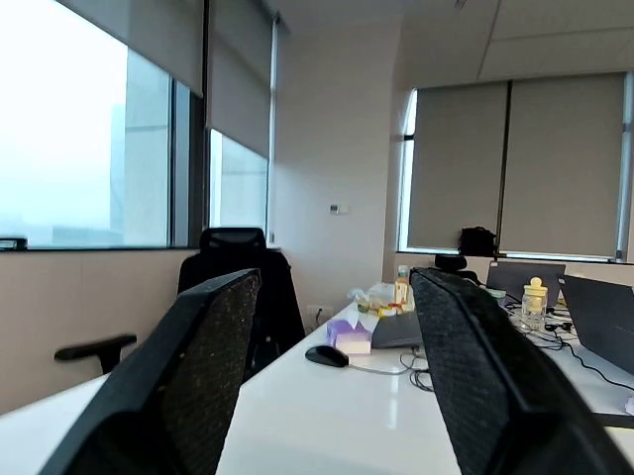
### From end to end, how long is the tissue box? (in cm)
About 10.9 centimeters.

### the bottle at pixel (533, 301) vs the laptop at pixel (615, 335), which is further away
The bottle.

### What's the grasp width for the tissue box? (in cm)
About 7.7 centimeters.

### depth from camera for the tissue box
(in cm)
About 73.0 centimeters.

